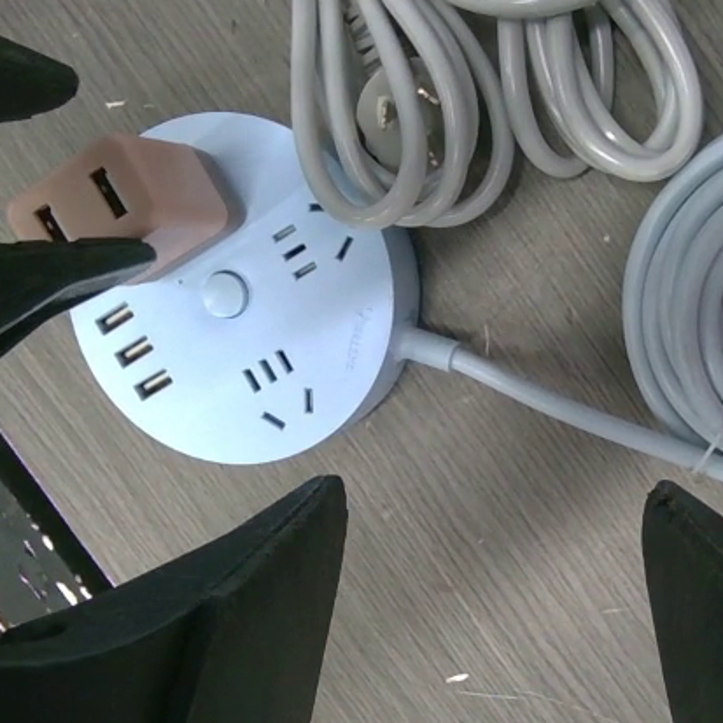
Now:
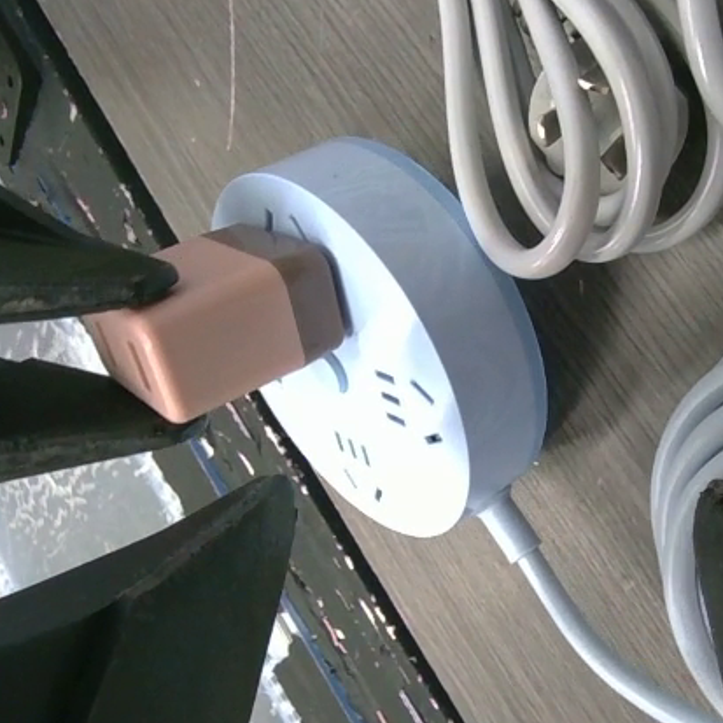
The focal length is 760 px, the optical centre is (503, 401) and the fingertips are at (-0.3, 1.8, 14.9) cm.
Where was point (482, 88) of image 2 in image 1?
[319, 75]
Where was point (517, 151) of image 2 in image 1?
[348, 130]
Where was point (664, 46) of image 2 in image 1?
[472, 75]
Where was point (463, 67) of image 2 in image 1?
[307, 55]
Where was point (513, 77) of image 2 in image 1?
[346, 73]
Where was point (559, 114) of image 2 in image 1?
[402, 107]
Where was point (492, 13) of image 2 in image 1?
[337, 19]
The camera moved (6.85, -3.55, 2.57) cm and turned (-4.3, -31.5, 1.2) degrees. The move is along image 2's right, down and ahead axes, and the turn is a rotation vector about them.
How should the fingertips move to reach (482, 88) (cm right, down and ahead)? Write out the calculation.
Same point in image 1: (319, 75)
Lens distortion: small
With the camera's turn undone = (319, 75) rotated by (4.3, 31.5, -1.2) degrees = (742, -3)
Disparity in x = 742 - 482 = 260 px
Pixels from centre = 742 - 503 = 239 px
Depth = (focal length * move right - pixels from centre * move ahead) / disparity = (760 * 6.85 - 239 * 2.57) / 260 = (5206 - 614.23) / 260 = 4591.77 / 260 = 17.7 cm
Right of the camera = (x - centre x) * depth / focal length = (482 - 503) * 17.7 / 760 = -0.5 cm
Down from the camera = (y - centre y) * depth / focal length = (88 - 401) * 17.7 / 760 = -7.3 cm
Offset = (right, down, depth) - fingertips = (-0.5, -7.3, 17.7) - (-0.3, 1.8, 14.9) = (-0.2, -9.1, 2.8) cm
Between the fingers? no
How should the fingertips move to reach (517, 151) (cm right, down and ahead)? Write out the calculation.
Same point in image 1: (348, 130)
Lens distortion: small
With the camera's turn undone = (348, 130) rotated by (4.3, 31.5, -1.2) degrees = (774, 49)
Disparity in x = 774 - 517 = 257 px
Pixels from centre = 774 - 503 = 271 px
Depth = (focal length * move right - pixels from centre * move ahead) / disparity = (760 * 6.85 - 271 * 2.57) / 257 = (5206 - 696.47) / 257 = 4509.53 / 257 = 17.5 cm
Right of the camera = (x - centre x) * depth / focal length = (517 - 503) * 17.5 / 760 = 0.3 cm
Down from the camera = (y - centre y) * depth / focal length = (151 - 401) * 17.5 / 760 = -5.8 cm
Offset = (right, down, depth) - fingertips = (0.3, -5.8, 17.5) - (-0.3, 1.8, 14.9) = (0.6, -7.6, 2.6) cm
Between the fingers? no
